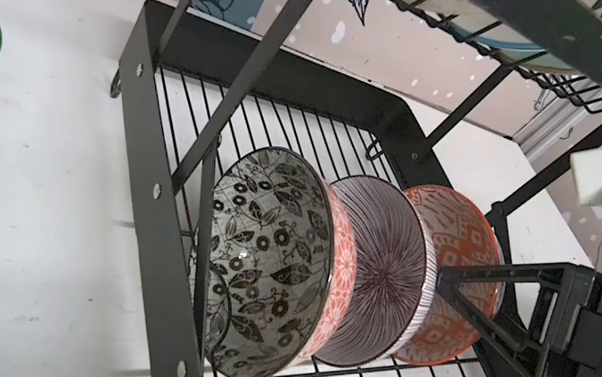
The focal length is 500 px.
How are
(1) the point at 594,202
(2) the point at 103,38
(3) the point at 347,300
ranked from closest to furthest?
(3) the point at 347,300, (1) the point at 594,202, (2) the point at 103,38

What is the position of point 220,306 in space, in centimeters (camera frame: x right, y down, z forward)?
(-4.9, 6.7, 30.7)

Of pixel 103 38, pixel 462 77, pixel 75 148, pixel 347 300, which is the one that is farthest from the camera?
pixel 462 77

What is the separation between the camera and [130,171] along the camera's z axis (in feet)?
1.034

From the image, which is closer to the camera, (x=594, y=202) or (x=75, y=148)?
(x=594, y=202)

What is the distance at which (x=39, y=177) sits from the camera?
30.9 cm

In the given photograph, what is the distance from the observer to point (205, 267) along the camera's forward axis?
0.233m

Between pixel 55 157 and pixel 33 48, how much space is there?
0.317 ft

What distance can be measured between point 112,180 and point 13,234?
7.4 cm

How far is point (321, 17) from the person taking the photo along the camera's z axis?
2.073 ft

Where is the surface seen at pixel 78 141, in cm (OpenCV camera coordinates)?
(-15.0, -3.0, 34.1)

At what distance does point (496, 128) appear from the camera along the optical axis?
88.3 cm

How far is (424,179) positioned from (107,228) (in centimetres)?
29.6

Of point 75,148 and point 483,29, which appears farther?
point 75,148

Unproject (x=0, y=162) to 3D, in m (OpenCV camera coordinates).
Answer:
(-0.178, -0.014, 0.299)

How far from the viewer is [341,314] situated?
250mm

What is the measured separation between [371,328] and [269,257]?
0.249ft

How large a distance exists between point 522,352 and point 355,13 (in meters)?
0.467

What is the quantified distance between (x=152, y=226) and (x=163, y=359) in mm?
68

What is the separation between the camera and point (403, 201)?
0.303 m

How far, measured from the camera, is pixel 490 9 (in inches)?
6.17

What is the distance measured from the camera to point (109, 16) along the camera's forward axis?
0.440m
